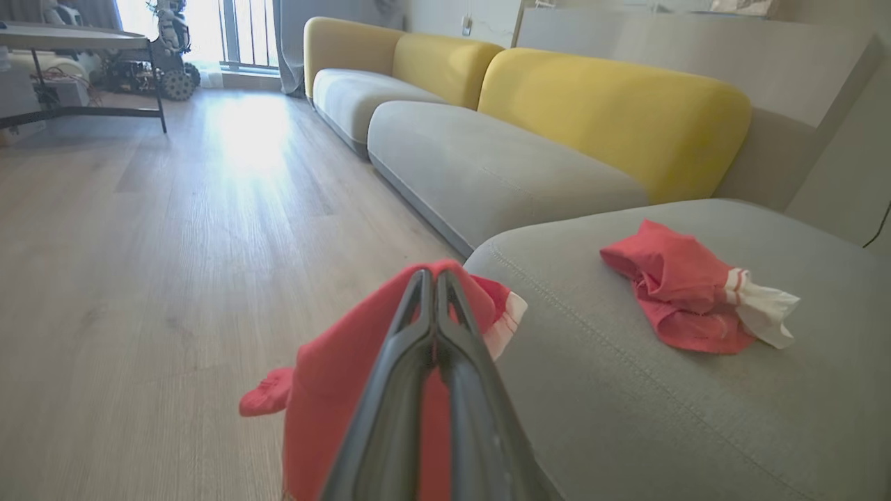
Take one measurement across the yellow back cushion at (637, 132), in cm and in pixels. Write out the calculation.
Actual span ≈ 111.4 cm
Edge pixels: (480, 103), (737, 151)
Span in pixels = sqrt((737 - 480)^2 + (151 - 103)^2) = 261 px
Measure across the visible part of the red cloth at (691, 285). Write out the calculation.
Actual span ≈ 10.9 cm
Edge pixels: (647, 317), (723, 263)
Span in pixels = sqrt((723 - 647)^2 + (317 - 263)^2) = 93 px
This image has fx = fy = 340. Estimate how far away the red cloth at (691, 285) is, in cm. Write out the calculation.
Distance from the camera = focal length * actual span / span in pixels = 340 * 10.9 / 93 = 39.8 cm
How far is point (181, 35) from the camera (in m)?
2.389
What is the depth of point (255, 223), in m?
1.135
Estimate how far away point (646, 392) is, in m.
0.364
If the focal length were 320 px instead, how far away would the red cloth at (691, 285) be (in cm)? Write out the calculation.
Distance from the camera = focal length * actual span / span in pixels = 320 * 10.9 / 93 = 37.5 cm
